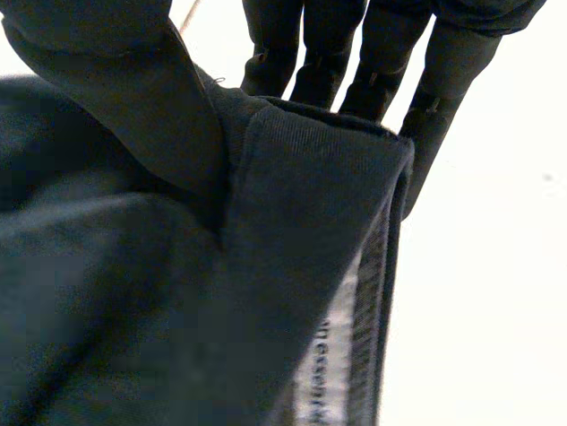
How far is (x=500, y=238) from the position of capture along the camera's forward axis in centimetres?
59.1

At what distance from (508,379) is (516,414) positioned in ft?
0.172

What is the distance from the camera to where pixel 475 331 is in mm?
588

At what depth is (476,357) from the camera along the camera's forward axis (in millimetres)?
584

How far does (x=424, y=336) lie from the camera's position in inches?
24.17

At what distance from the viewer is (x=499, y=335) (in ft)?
1.886

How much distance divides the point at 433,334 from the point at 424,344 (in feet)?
0.080

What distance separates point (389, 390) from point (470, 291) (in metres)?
0.226

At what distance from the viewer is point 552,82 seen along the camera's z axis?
595mm

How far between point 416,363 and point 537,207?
0.332 meters

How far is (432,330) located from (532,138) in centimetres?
36.8

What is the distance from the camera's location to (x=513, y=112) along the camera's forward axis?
609 millimetres

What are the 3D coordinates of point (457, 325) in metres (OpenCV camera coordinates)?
(0.294, 0.190, 0.597)

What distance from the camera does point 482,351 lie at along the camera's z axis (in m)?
0.582

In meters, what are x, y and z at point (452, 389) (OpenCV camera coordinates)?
(0.284, 0.296, 0.592)

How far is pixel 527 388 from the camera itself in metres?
0.556

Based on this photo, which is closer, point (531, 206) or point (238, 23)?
point (531, 206)

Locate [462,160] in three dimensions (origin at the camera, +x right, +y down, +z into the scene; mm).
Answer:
(318, -94, 627)

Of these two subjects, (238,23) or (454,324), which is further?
(238,23)

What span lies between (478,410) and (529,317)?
0.565 ft

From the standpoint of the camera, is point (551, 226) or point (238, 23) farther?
point (238, 23)
